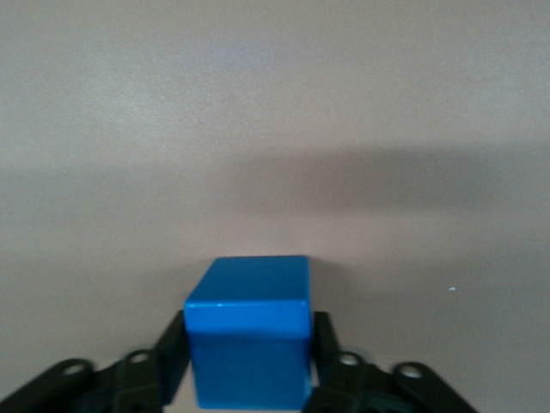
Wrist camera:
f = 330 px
how far is it pixel x=69, y=336 to the blue cube at x=249, y=340
12.7 centimeters
Need the farther of pixel x=242, y=231 and the blue cube at x=249, y=340 from the camera.
Pixel x=242, y=231
Find the distance between pixel x=212, y=93 and the camera.
15.6 centimeters
distance camera pixel x=69, y=336
18.9 centimeters
How far away does pixel x=171, y=189 sit from the point where this was shot?
16.7 centimeters
How far does the camera sit from pixel x=386, y=136?
15.5 centimeters
